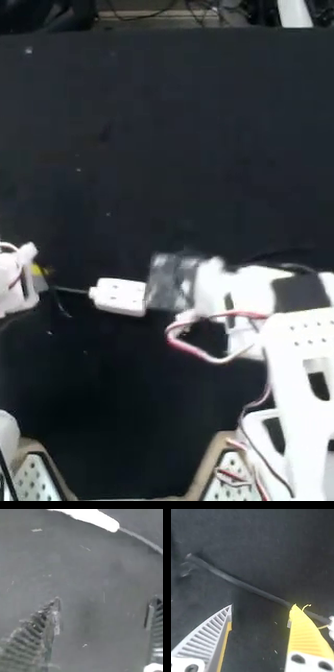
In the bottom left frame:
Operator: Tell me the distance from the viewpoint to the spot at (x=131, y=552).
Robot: Approximately 0.165 meters.
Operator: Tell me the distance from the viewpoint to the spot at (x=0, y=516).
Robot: Approximately 0.138 meters.
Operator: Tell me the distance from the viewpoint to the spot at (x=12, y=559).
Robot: Approximately 0.151 meters.
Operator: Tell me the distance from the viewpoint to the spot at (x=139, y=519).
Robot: Approximately 0.154 meters.
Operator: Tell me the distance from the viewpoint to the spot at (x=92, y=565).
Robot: Approximately 0.164 meters.
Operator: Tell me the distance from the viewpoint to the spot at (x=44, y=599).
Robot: Approximately 0.170 meters.
